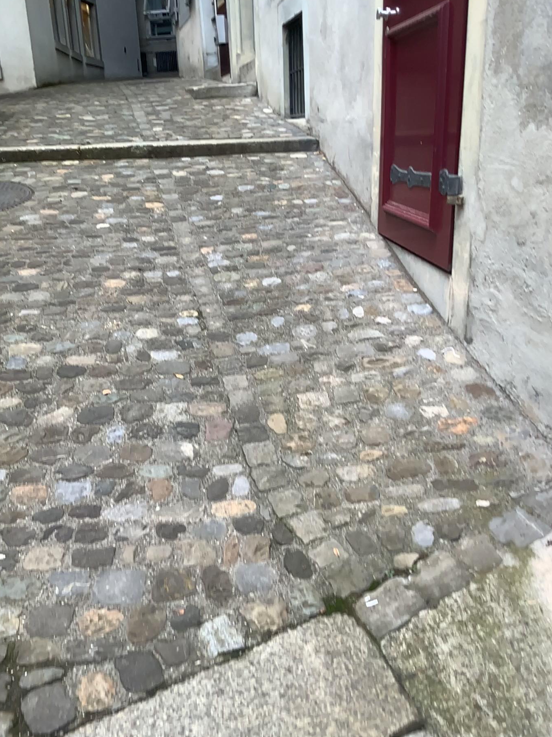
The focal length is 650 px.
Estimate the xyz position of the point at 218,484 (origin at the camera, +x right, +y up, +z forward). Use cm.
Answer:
(-16, -32, 178)

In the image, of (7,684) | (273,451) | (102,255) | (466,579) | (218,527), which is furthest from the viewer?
(102,255)

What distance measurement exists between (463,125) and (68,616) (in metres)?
1.86

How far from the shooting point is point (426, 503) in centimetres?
169

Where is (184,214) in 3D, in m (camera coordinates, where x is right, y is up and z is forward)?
(-0.50, 0.83, 3.54)

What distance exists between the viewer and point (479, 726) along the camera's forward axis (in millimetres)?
1218

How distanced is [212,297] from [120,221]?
1.05 metres

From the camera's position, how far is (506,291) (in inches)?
78.4

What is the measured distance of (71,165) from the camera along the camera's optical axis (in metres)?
4.29

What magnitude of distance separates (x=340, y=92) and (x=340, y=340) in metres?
2.20

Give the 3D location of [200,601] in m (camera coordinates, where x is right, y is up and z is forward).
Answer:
(-0.17, -0.52, 1.45)

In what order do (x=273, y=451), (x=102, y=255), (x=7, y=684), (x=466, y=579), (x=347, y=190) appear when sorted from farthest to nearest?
(x=347, y=190) → (x=102, y=255) → (x=273, y=451) → (x=466, y=579) → (x=7, y=684)

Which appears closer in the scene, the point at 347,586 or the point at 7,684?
the point at 7,684

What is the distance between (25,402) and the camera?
2.05 metres

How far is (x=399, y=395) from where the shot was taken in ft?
6.78

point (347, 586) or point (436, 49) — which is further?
point (436, 49)

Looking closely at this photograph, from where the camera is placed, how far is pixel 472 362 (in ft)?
7.23

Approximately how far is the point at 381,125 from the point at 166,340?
155 centimetres

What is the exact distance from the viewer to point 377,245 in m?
3.13

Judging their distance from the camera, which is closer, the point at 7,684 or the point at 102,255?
the point at 7,684

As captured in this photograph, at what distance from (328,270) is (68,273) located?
45.5 inches

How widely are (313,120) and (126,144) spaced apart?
1.37 meters

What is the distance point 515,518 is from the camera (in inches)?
63.8
